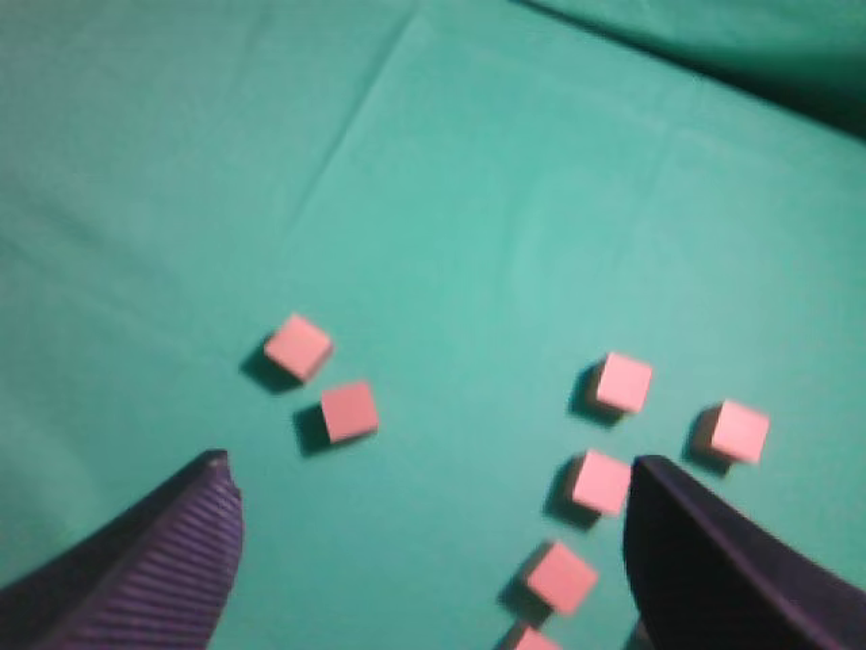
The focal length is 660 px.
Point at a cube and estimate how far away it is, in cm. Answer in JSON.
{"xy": [299, 348], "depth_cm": 39.5}
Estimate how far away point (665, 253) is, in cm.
45.7
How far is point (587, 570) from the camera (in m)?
0.369
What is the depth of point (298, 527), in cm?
38.7
